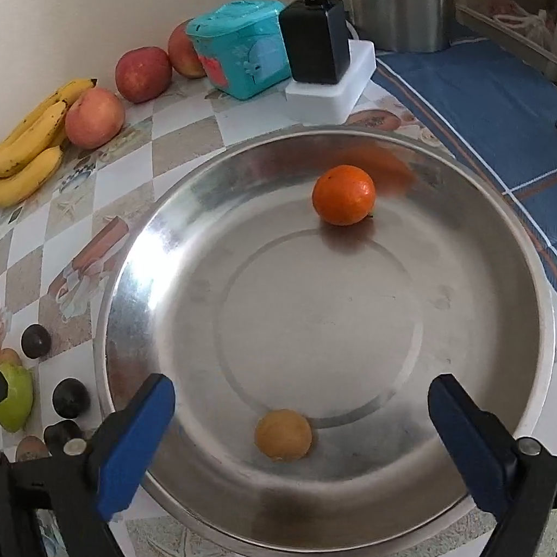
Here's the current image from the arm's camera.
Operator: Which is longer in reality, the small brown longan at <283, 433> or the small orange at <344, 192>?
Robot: the small orange
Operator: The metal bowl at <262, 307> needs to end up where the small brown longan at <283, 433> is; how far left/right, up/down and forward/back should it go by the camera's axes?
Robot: right by 1.4 centimeters; down by 5.3 centimeters; back by 4.8 centimeters
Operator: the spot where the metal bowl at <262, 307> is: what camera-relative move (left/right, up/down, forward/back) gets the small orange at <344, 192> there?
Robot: left by 4.5 centimeters; down by 6.3 centimeters; forward by 1.1 centimeters
